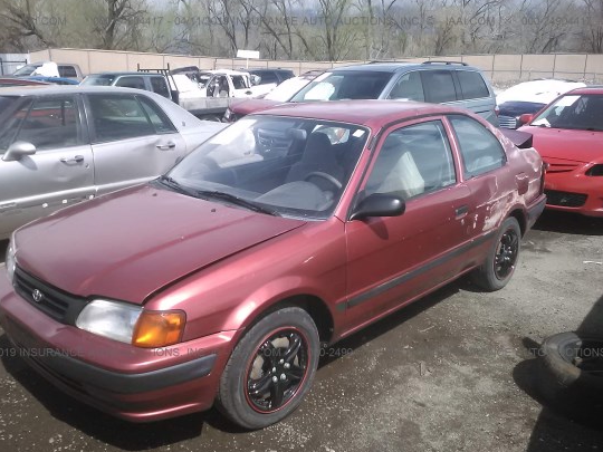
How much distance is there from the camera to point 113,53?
114 ft

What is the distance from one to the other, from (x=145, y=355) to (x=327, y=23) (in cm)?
5207

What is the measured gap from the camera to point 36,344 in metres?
2.56

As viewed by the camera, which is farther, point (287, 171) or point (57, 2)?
point (57, 2)

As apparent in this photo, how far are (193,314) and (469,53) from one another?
5227 centimetres

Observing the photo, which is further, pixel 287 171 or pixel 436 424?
pixel 287 171

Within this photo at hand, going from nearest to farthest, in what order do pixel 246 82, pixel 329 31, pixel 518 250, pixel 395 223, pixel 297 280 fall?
pixel 297 280, pixel 395 223, pixel 518 250, pixel 246 82, pixel 329 31

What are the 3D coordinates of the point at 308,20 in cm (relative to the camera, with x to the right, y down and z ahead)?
(69, -1972, 5170)

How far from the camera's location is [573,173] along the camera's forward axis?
236 inches

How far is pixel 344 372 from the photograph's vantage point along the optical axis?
11.0 feet

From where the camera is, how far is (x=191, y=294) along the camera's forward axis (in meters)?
2.38

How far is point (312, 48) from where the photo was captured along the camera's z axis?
171 ft

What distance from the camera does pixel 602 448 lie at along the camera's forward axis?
8.86ft

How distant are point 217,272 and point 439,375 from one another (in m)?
1.66

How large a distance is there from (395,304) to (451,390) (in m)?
0.60

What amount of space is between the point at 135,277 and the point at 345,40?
51.8 meters

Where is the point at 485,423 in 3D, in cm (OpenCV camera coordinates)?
(97, 105, 290)

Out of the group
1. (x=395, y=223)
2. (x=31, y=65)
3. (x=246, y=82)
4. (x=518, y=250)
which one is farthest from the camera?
(x=31, y=65)

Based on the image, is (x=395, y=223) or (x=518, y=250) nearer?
(x=395, y=223)

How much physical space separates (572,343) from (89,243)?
2784 mm

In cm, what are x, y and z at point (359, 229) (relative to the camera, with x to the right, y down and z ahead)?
(32, 2, 304)

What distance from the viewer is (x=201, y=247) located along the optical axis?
8.72ft

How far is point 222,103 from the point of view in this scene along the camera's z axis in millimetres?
12452
